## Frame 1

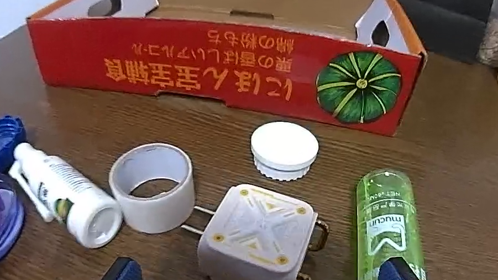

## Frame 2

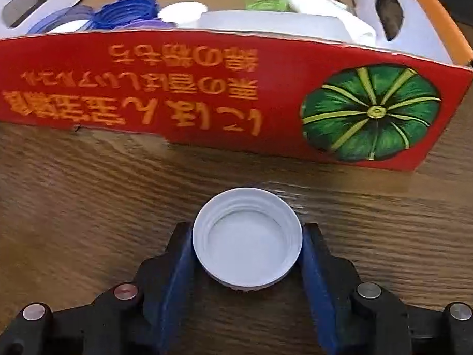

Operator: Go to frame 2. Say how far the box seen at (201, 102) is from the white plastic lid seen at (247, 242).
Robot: 60 millimeters
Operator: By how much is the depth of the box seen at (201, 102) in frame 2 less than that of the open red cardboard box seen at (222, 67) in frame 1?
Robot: 100 millimeters
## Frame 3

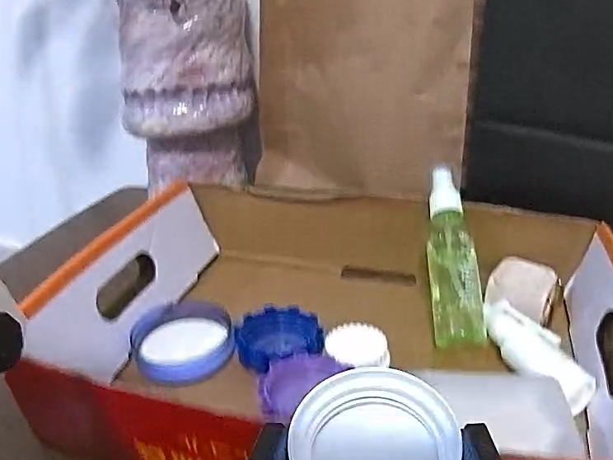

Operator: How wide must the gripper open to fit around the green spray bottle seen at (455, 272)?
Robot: 32 millimeters
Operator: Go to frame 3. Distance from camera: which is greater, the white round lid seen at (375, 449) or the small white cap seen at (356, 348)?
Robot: the small white cap
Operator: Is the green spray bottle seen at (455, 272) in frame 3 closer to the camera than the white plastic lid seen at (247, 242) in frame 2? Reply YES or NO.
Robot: NO
